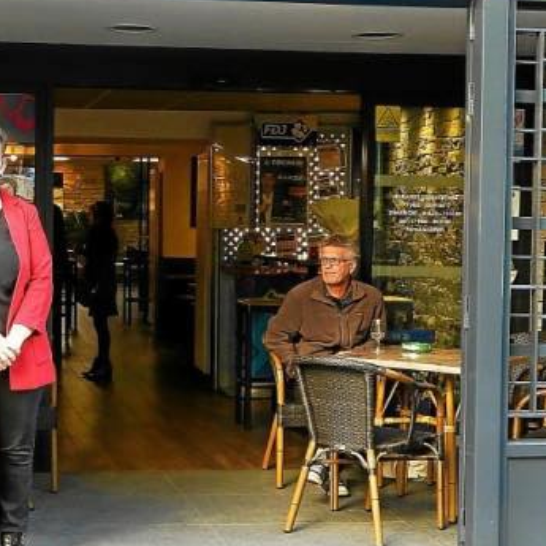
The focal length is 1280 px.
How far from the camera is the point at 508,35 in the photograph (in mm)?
5842

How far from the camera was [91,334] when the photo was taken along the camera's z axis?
58.0 feet

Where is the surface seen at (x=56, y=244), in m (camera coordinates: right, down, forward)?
(-1.77, -0.23, 10.43)

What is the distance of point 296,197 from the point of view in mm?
11370

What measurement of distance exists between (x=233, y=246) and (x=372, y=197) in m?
2.44

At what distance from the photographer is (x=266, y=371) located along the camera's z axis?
1075cm

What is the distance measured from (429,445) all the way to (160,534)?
1492 millimetres

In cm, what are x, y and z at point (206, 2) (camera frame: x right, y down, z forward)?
(-35, -142, 663)

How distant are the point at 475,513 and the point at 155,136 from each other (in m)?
8.33

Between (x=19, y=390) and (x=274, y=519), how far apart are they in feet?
6.41

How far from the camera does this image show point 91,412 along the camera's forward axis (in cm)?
1045

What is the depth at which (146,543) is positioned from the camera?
6336 mm

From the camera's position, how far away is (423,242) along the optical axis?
9.52 metres

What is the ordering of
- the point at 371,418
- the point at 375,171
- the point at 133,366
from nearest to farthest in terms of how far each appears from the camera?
the point at 371,418 → the point at 375,171 → the point at 133,366

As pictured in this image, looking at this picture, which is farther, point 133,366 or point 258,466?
point 133,366

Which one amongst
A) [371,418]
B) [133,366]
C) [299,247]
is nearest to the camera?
[371,418]

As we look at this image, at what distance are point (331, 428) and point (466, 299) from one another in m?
1.12

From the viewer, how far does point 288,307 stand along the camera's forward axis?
7.71 meters

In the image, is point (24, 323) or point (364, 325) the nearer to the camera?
point (24, 323)

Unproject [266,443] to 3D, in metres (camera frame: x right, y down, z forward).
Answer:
(-0.05, 1.23, 9.36)

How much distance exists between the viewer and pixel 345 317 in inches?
299

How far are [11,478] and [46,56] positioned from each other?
11.0 feet
